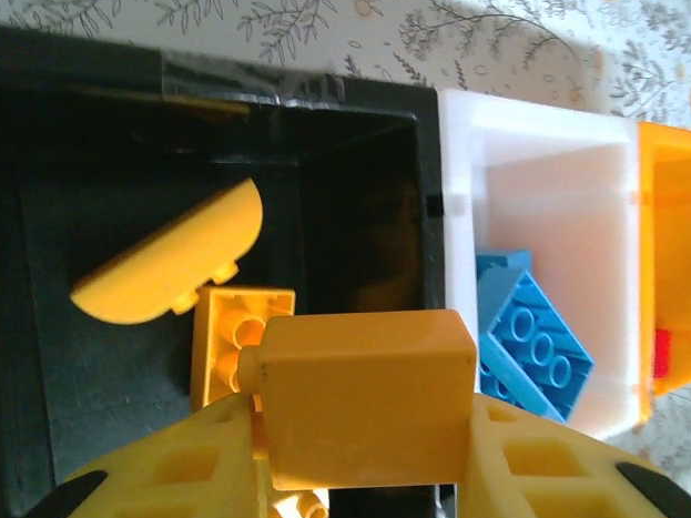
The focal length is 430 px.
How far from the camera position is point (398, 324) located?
0.082m

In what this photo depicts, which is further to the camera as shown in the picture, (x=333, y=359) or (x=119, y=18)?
(x=119, y=18)

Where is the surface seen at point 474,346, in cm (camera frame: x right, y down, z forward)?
(2.2, 1.5, 7.4)

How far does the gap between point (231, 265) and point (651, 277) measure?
189 mm

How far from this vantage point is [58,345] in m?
0.144

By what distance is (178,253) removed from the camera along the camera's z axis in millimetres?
131

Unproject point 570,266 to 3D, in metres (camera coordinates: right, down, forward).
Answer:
(0.113, 0.004, 0.213)

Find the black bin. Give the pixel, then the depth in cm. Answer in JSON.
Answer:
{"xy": [359, 215], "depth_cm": 15.1}

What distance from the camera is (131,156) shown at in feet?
0.497

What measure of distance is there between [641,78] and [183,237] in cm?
39.0

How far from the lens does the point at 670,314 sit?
282mm

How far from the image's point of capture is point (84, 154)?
0.143 metres

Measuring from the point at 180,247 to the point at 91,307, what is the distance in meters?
0.029

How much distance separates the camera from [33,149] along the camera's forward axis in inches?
5.21

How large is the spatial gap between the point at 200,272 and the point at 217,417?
63mm

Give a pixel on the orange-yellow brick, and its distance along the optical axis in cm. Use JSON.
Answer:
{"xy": [365, 382], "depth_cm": 7.4}

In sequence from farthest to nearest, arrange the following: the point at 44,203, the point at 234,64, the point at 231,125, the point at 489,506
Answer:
the point at 44,203 > the point at 231,125 > the point at 234,64 > the point at 489,506

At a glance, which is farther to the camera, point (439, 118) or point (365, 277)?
point (365, 277)

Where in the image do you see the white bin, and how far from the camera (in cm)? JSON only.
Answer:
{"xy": [548, 182], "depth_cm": 21.6}

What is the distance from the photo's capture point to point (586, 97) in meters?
0.306
